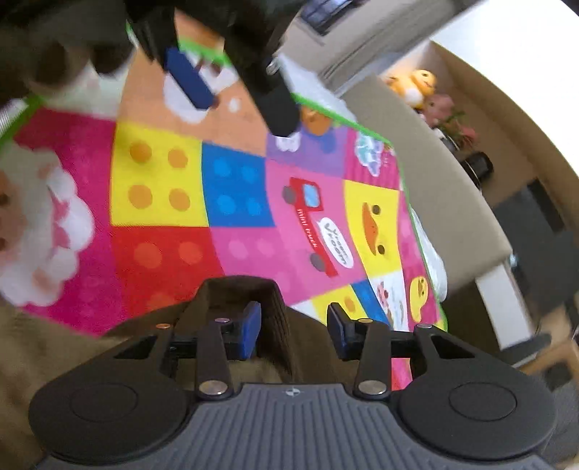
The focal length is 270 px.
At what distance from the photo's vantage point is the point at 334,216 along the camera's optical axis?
1.463 ft

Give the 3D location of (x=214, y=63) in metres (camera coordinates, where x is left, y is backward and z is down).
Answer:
(0.090, -0.245, -0.209)

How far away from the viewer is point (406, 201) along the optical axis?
62.2 cm

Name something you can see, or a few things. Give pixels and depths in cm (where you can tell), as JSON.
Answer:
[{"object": "bright patchwork cartoon play mat", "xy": [163, 217], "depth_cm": 20.9}, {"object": "dark brown ribbed knit sleeve", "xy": [253, 293]}]

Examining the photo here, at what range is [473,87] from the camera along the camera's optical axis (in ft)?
4.251

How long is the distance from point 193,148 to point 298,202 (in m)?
0.173

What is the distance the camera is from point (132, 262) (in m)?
0.174

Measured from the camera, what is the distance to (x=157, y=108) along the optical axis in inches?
8.21

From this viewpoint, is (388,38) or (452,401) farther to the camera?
(388,38)

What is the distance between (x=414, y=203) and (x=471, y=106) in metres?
1.134

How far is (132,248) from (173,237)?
1.56 inches

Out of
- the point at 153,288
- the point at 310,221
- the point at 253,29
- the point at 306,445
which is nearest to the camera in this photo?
the point at 306,445

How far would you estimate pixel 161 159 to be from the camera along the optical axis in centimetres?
21.4

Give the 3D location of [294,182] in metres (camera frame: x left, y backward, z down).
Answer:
(0.001, -0.378, -0.093)

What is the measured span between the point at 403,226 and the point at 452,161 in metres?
0.792

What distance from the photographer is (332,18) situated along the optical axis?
68.81 inches

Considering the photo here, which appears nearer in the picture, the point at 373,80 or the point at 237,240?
the point at 237,240

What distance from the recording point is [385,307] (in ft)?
1.652
